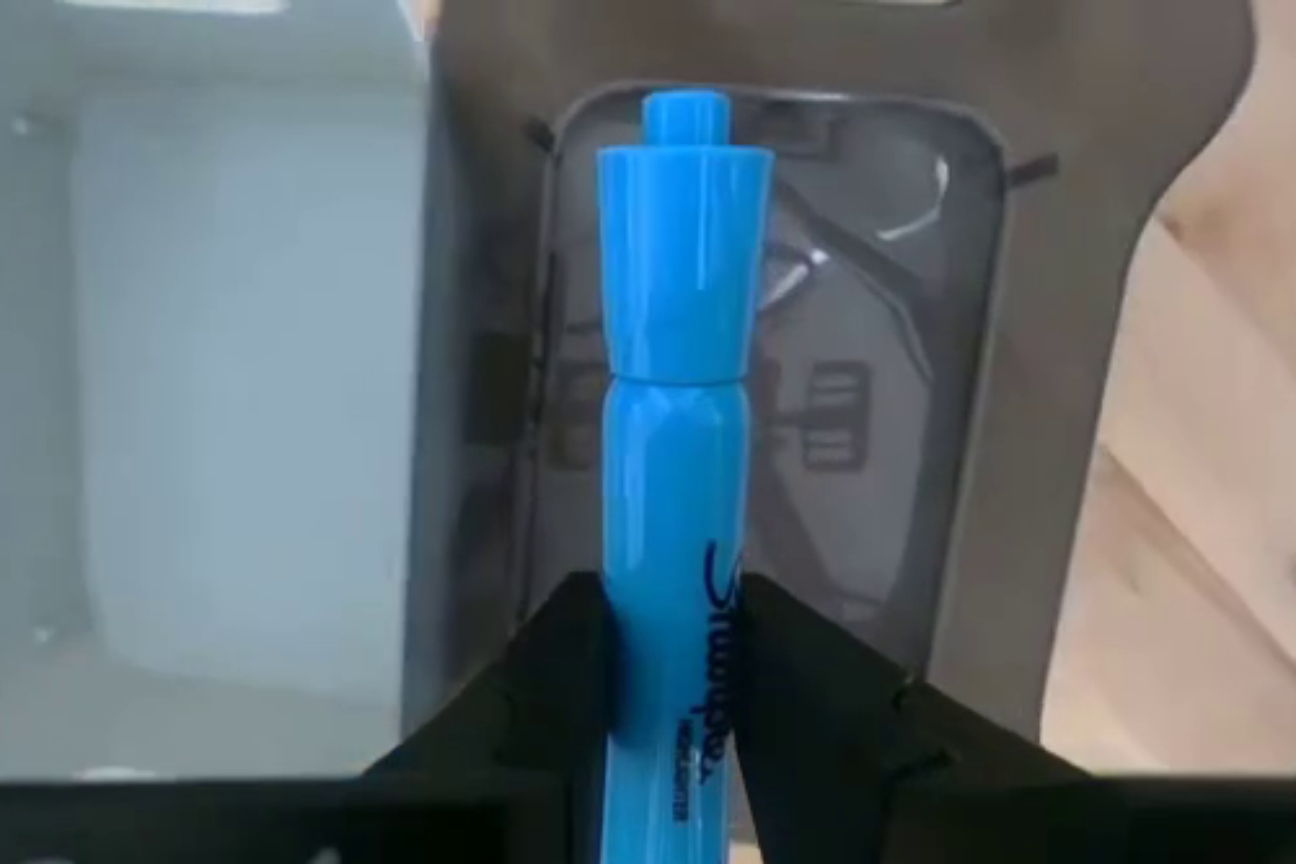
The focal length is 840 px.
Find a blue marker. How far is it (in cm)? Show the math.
Position in the image: (681, 443)
Endpoints: (600, 510), (745, 511)
Size in the image = sqrt((745 - 600)**2 + (511 - 510)**2) = 145 px
Physical size ~ 1.6 cm
Depth = focal length * physical size / size in the image = 840 * 1.6 / 145 = 9.3 cm
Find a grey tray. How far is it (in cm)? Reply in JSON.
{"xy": [102, 389], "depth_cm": 25.2}
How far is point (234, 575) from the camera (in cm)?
25.8
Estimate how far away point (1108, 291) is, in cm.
20.4
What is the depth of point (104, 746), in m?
0.228
